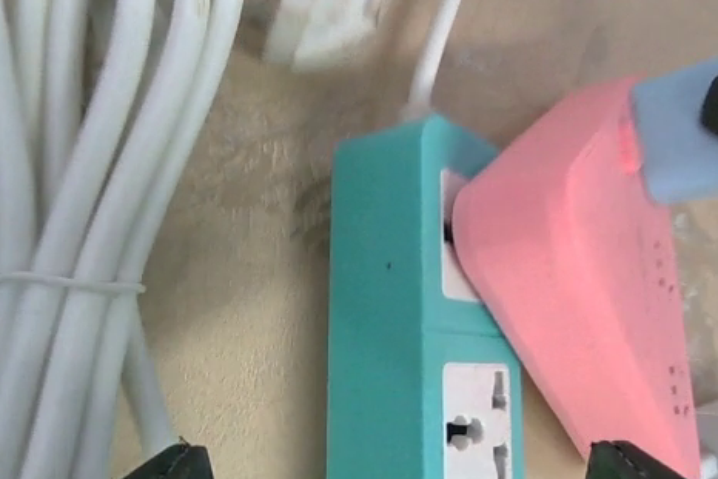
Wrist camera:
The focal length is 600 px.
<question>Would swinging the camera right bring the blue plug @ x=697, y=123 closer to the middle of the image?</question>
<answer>Yes.</answer>
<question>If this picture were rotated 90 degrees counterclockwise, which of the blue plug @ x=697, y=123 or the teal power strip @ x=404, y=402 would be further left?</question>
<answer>The blue plug.</answer>
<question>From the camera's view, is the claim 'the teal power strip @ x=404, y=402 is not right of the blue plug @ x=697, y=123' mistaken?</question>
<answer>No.</answer>
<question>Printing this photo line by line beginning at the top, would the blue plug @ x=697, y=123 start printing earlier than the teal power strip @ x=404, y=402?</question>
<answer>Yes.</answer>
